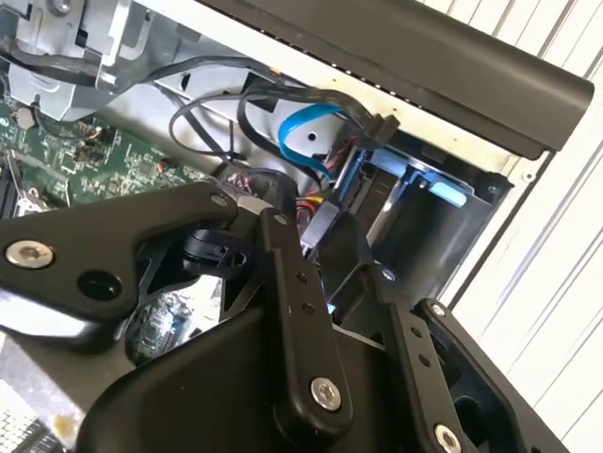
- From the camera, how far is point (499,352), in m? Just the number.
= 0.349
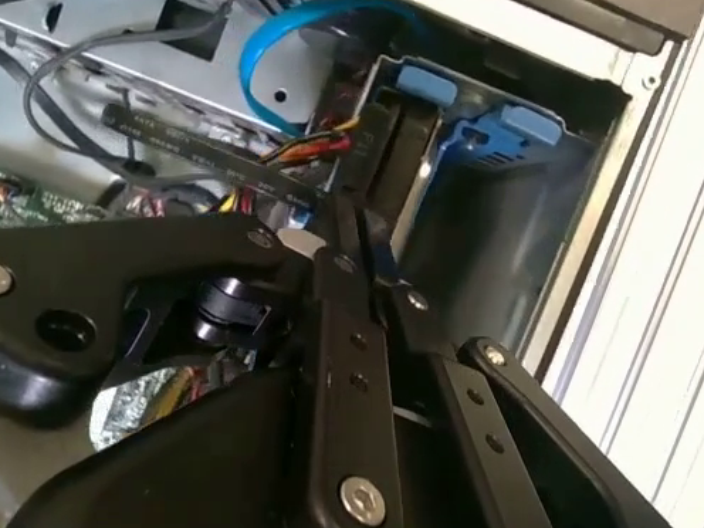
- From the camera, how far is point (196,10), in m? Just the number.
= 0.204
